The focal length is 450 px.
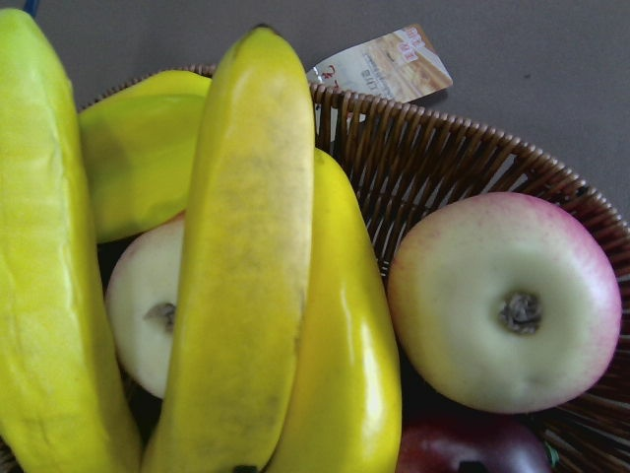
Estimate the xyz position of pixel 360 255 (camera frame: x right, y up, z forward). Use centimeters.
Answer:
(1.5, -0.7, 14.8)

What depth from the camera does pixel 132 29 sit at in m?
0.268

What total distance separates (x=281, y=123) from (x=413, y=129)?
0.089 metres

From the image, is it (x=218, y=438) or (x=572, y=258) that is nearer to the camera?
(x=218, y=438)

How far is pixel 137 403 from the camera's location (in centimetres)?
16.8

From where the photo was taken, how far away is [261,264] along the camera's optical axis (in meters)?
0.122

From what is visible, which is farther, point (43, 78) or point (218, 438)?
point (43, 78)

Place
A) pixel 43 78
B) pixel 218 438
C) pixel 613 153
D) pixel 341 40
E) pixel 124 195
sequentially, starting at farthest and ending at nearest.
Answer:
pixel 341 40 → pixel 613 153 → pixel 124 195 → pixel 43 78 → pixel 218 438

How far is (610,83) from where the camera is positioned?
0.224 m

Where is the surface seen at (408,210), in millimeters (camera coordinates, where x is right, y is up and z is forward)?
(45, 12, 224)

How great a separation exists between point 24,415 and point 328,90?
16.2cm

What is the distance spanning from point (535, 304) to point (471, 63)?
14.3 cm

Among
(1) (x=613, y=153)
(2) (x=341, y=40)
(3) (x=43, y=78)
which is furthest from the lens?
(2) (x=341, y=40)

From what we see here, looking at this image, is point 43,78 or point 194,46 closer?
point 43,78

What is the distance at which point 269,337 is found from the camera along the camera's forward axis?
0.403ft

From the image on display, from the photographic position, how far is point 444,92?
236 millimetres

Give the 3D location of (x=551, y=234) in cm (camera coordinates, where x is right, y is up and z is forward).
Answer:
(7.9, 0.0, 15.2)

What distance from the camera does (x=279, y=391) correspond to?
0.411ft

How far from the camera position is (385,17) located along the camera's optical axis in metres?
0.244

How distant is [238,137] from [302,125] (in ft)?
0.061

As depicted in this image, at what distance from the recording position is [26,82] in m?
0.141

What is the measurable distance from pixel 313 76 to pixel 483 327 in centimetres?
15.9

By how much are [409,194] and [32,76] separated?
0.520 feet
